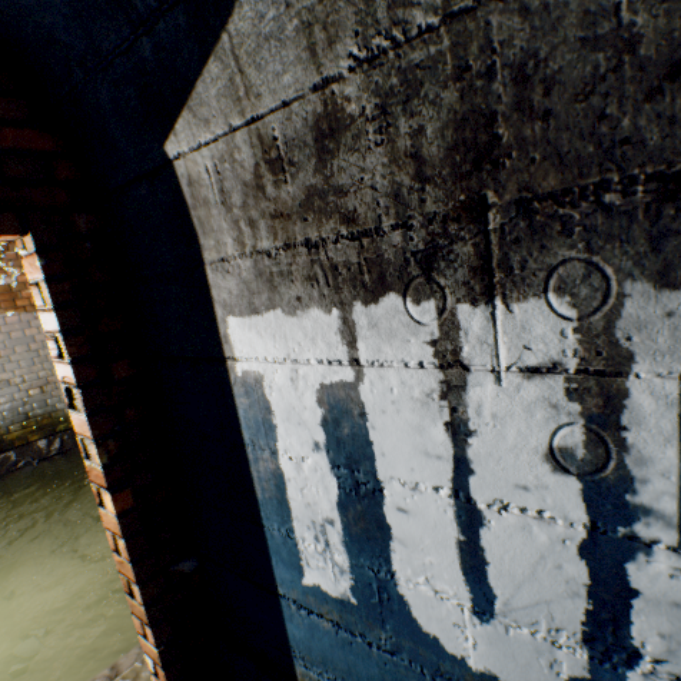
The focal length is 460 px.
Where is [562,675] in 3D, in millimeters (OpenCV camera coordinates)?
(537, 808, 1032)

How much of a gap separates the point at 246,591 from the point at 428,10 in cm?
212

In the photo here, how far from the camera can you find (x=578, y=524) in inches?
36.5

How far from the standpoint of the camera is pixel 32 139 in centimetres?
175

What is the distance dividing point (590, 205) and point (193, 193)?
119cm

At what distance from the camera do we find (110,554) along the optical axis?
428 centimetres

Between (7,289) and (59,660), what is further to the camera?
(7,289)

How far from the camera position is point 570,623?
0.99 m

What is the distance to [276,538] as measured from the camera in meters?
1.72

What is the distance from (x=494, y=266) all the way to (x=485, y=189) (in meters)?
0.15

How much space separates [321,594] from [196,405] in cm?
87

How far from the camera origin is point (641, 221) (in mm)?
749

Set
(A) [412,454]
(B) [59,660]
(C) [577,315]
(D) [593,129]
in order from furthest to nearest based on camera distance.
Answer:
1. (B) [59,660]
2. (A) [412,454]
3. (C) [577,315]
4. (D) [593,129]

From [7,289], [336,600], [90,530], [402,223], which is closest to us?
[402,223]

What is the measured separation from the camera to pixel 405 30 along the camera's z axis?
0.93 metres

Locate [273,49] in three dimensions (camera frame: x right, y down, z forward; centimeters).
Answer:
(-15, -68, 113)

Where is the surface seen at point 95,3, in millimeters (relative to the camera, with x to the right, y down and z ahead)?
(-690, -949, 1390)

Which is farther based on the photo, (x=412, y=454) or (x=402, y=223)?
(x=412, y=454)

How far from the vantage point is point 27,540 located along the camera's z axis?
458 centimetres

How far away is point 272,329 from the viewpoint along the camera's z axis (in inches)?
56.7

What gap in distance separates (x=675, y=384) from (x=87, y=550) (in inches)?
202

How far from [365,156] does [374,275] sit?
0.27 metres

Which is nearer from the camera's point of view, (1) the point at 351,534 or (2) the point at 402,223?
(2) the point at 402,223
